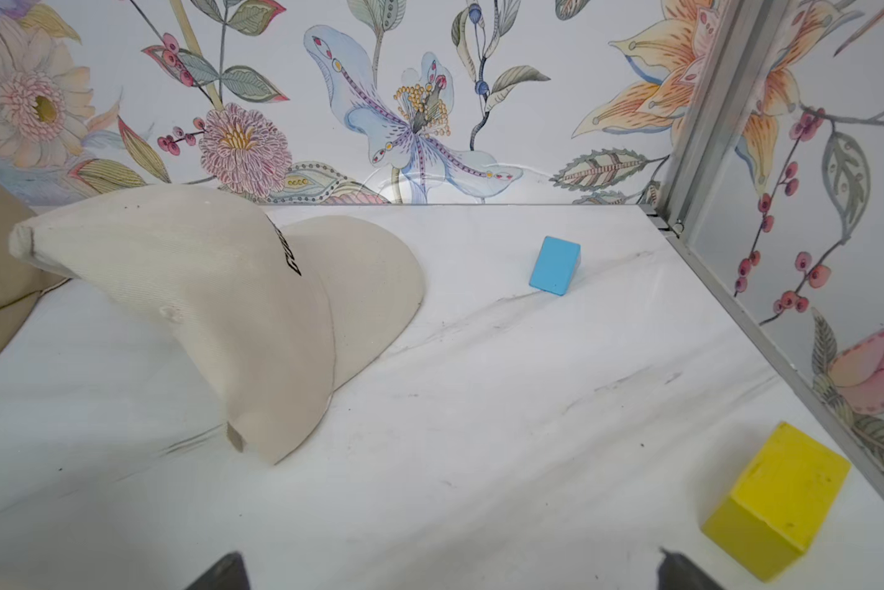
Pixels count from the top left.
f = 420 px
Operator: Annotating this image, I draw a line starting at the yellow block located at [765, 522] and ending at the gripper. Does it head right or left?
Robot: left
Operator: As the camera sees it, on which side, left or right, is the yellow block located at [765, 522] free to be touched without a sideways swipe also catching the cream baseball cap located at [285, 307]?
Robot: right
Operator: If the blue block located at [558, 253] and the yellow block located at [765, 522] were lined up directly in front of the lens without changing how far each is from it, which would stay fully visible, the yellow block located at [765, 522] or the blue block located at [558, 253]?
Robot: the yellow block
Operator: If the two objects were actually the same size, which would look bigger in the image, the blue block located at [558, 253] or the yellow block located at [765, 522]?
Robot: the yellow block
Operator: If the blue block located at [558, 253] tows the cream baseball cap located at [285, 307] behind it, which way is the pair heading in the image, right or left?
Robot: right
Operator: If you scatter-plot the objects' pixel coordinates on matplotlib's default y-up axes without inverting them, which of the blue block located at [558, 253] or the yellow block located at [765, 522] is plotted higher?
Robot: the yellow block
